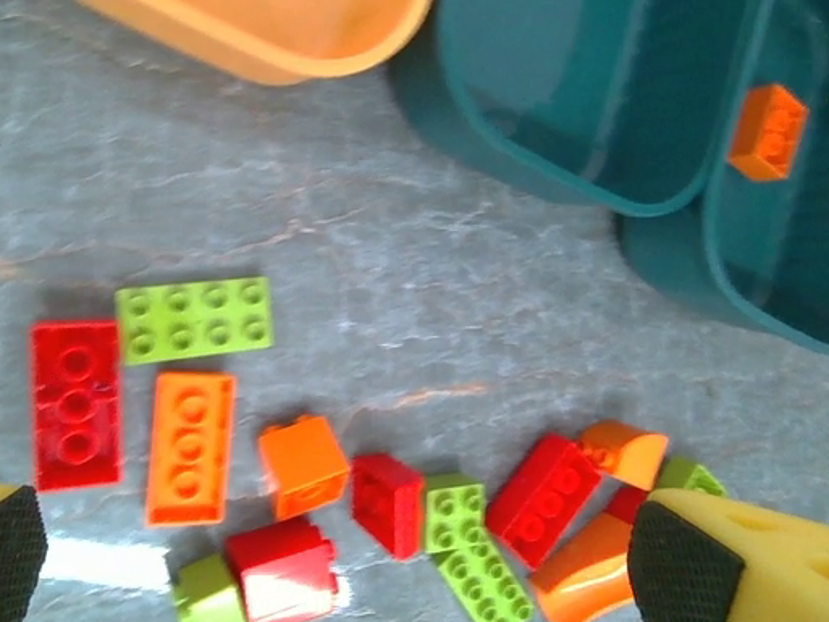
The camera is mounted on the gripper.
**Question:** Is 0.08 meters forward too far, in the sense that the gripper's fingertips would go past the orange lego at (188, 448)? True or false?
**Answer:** False

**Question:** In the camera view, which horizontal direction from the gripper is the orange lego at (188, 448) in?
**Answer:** Left

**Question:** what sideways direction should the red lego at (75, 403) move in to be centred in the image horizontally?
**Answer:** Right

